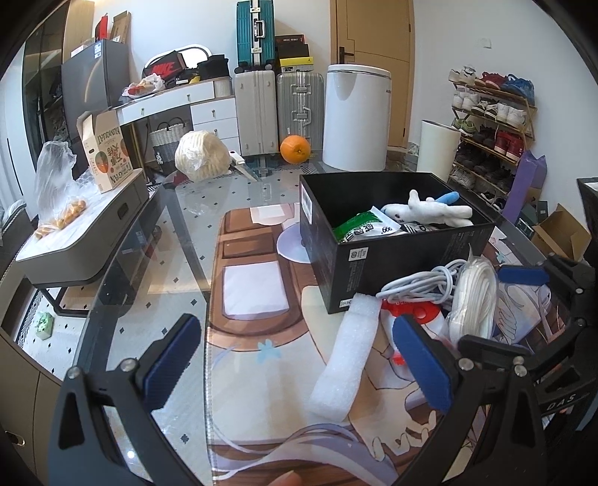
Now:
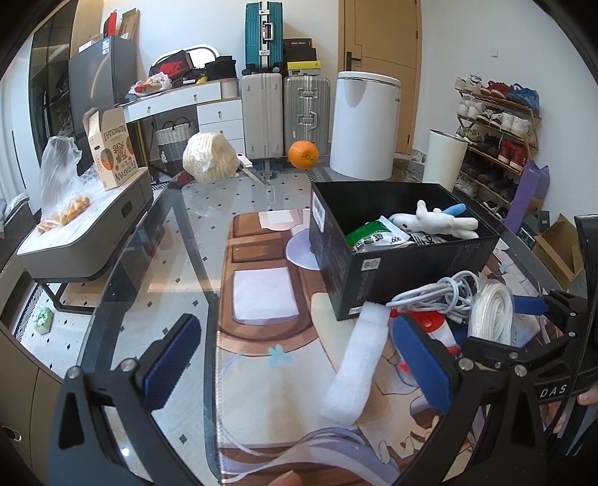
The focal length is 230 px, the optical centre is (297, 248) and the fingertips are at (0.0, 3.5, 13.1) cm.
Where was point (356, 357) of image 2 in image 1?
[344, 351]
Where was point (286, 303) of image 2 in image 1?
[276, 297]
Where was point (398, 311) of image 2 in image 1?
[389, 302]
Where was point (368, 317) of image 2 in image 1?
[358, 309]
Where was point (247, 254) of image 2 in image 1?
[238, 249]
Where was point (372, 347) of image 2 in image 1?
[362, 340]
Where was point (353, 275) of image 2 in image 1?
[340, 265]
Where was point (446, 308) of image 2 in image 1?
[440, 298]
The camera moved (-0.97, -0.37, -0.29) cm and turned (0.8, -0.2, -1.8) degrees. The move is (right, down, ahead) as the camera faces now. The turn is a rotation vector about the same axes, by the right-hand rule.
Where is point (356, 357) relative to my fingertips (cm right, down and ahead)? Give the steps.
Same point in image 1: (344, 351)
Lens distortion: too large to triangulate
Depth ≈ 12.9 cm
Right of the camera ≈ 3.7 cm
Down from the camera ≈ 6.8 cm
Offset = (right, down, depth) − fingertips = (3.7, 6.8, 12.9) − (0.0, 3.5, 13.1) = (3.7, 3.3, -0.2) cm
Would closing now pinch that exact spot? no
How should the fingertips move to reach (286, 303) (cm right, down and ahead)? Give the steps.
Same point in image 1: (276, 297)
Lens distortion: small
Corrected for the turn = (276, 297) rotated by (-0.8, 0.2, 1.8) degrees = (275, 300)
Shift in x = 275 − 286 = -11 px
Pixels from centre = 275 − 297 = -22 px
Depth = (focal length × move right − pixels from centre × move ahead) / shift = (230 × (-0.97) − (-22) × (-0.29)) / (-11) = (-223.1 − 6.38) / (-11) = -229.48 / (-11) = 20.9 cm
Right of the camera = (x − centre x) × depth / focal length = (286 − 297) × 20.9 / 230 = -1.0 cm
Down from the camera = (y − centre y) × depth / focal length = (303 − 248) × 20.9 / 230 = 5.0 cm
Offset = (right, down, depth) − fingertips = (-1.0, 5.0, 20.9) − (0.0, 3.5, 13.1) = (-1.0, 1.5, 7.8) cm
Would closing now pinch that exact spot? no
